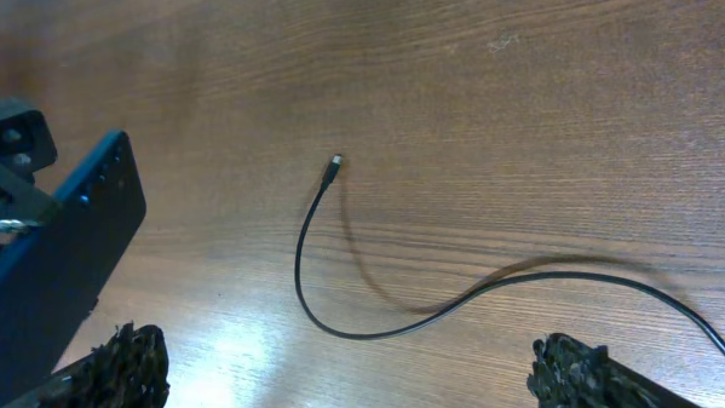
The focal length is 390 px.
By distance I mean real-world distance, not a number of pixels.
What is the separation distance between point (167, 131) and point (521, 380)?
1.440 ft

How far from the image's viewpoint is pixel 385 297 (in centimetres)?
33.8

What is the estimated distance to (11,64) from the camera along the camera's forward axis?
0.62 m

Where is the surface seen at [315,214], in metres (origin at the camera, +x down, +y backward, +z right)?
(0.010, -0.366, -0.044)

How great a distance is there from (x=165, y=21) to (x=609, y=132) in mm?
461

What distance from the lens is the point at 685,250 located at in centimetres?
24.3

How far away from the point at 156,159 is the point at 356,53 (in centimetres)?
28.4

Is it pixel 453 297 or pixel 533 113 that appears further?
pixel 453 297

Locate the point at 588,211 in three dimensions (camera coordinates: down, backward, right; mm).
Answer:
(5, -266, 153)

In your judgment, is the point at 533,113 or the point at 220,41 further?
the point at 220,41

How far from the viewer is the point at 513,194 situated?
0.29 m

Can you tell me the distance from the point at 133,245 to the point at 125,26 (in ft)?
0.90

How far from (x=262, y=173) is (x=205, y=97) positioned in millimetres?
115

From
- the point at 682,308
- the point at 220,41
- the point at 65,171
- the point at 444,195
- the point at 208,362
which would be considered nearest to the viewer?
the point at 682,308

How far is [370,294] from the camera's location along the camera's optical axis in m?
0.34

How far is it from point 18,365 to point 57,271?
43 mm

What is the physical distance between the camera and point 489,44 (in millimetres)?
289

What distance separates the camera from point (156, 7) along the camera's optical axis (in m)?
0.45

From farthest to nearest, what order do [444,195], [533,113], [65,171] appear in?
[65,171] > [444,195] > [533,113]

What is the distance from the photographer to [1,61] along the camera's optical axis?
62.8 cm

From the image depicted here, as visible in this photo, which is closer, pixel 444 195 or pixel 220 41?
pixel 444 195

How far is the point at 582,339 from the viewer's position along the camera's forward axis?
0.891 ft

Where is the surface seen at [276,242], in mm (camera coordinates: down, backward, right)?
(39, -389, -85)
